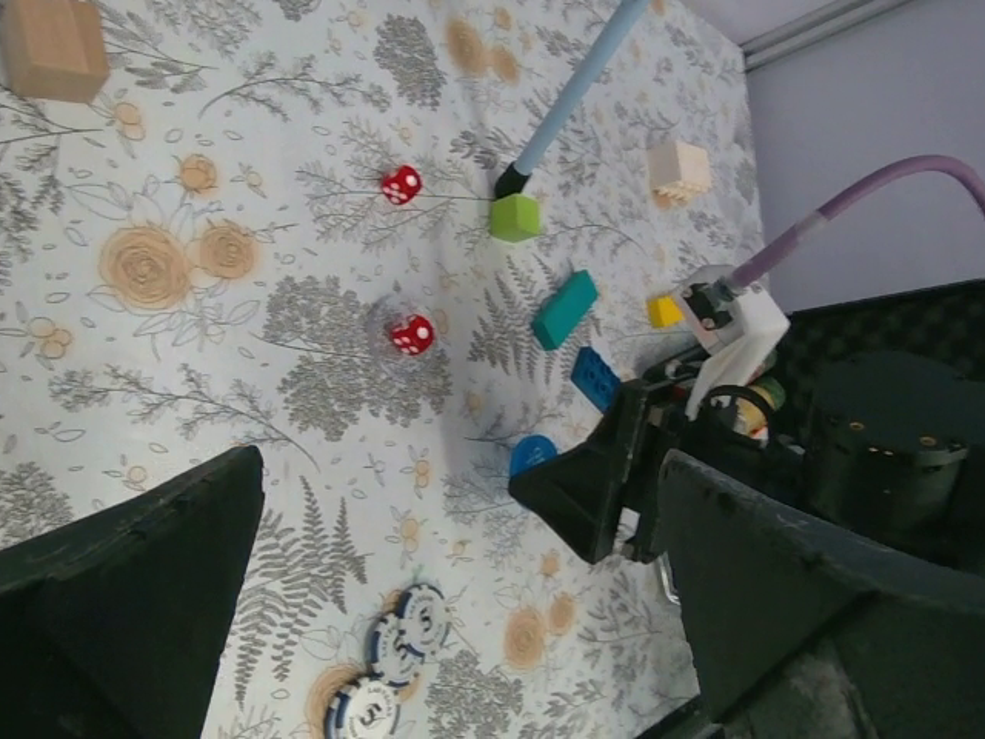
end effector to the small red die at (404, 183) axial: 26 centimetres.
the small red die at (404, 183) left or right of hand: Left.
the blue bumpy brick at (593, 377) fingertip range: 38 centimetres.
axial distance tip to the thin teal toy brick at (562, 314): 27 centimetres.
